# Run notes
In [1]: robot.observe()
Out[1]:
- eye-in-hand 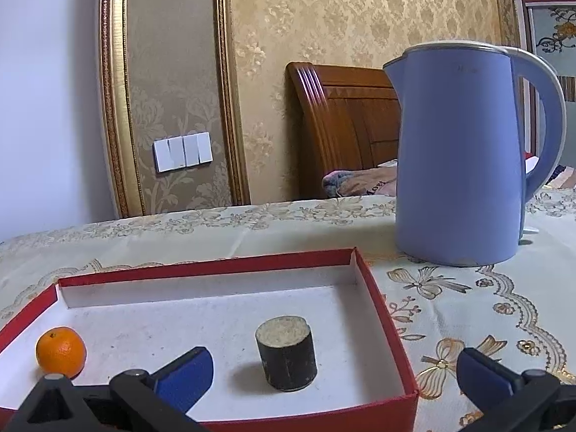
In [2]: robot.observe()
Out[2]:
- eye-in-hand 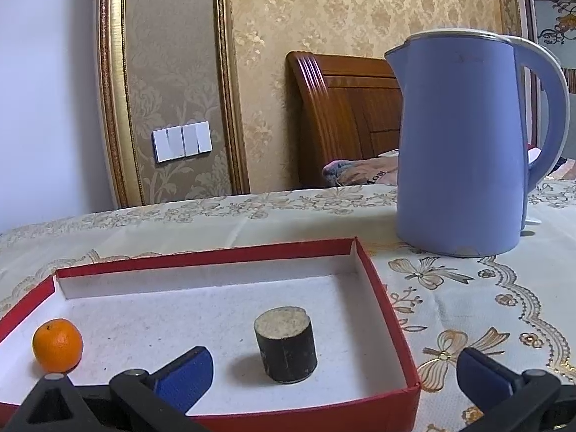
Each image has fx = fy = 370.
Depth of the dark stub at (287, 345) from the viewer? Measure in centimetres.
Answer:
20.0 centimetres
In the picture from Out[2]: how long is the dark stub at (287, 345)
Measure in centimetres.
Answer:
4.7 centimetres
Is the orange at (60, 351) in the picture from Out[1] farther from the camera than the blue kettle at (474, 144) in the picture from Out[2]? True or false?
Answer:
false
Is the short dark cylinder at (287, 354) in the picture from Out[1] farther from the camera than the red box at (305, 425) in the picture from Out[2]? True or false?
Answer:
true
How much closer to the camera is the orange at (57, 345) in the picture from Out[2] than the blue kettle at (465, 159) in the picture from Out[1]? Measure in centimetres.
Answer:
13.5 centimetres
